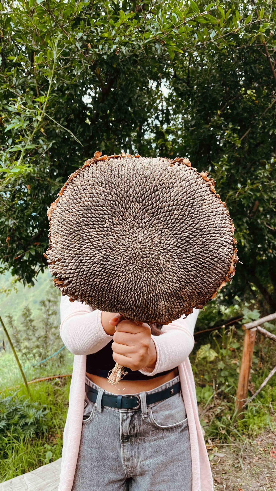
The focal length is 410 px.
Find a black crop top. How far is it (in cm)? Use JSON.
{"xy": [108, 363], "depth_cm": 132.8}
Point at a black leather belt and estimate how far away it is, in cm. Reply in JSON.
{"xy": [132, 399], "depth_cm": 126.8}
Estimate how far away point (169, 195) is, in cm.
95.5
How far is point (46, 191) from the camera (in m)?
1.795
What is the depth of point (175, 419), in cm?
132.0
